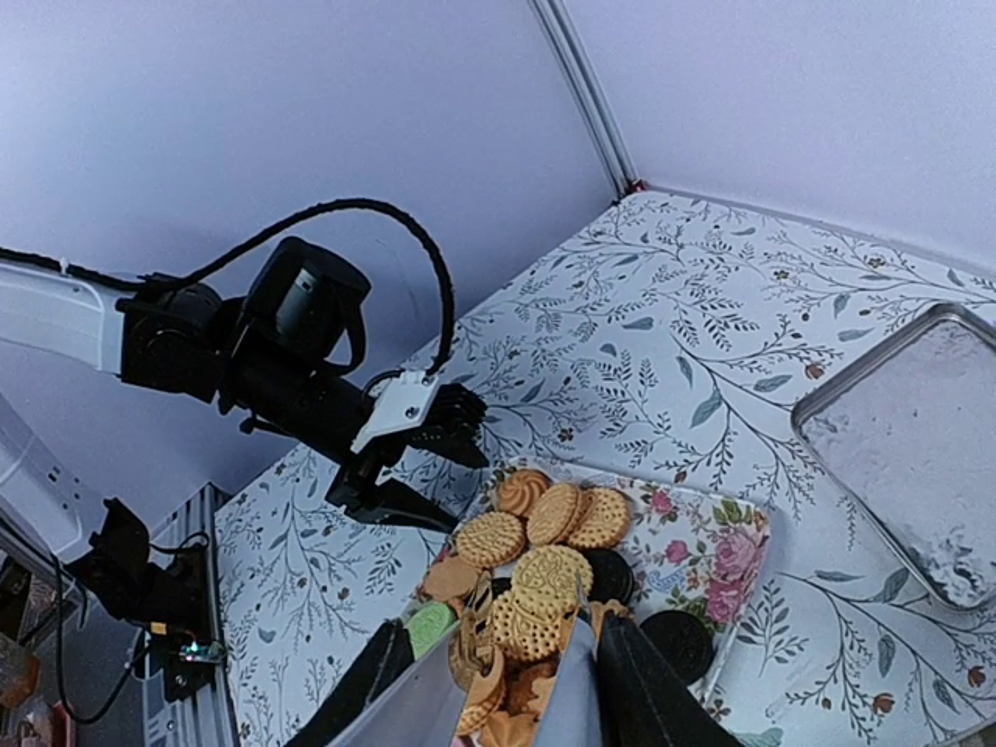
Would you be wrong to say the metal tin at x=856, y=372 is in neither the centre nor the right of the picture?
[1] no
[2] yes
2

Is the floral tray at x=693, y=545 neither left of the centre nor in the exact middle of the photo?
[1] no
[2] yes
2

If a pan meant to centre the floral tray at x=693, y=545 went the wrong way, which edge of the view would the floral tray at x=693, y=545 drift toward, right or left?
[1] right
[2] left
1

